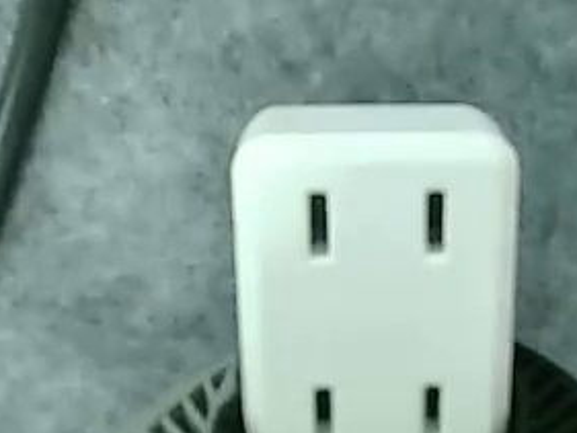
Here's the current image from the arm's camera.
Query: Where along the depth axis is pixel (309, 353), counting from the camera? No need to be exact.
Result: 0.11 metres from the camera.
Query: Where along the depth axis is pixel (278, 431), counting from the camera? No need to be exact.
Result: 0.11 metres from the camera.
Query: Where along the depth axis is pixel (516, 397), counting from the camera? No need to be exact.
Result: 0.11 metres from the camera.
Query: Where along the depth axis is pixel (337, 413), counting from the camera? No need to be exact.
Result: 0.11 metres from the camera.
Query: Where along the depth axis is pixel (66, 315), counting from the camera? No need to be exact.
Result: 0.15 metres from the camera.
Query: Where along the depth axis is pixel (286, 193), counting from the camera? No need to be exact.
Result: 0.10 metres from the camera.
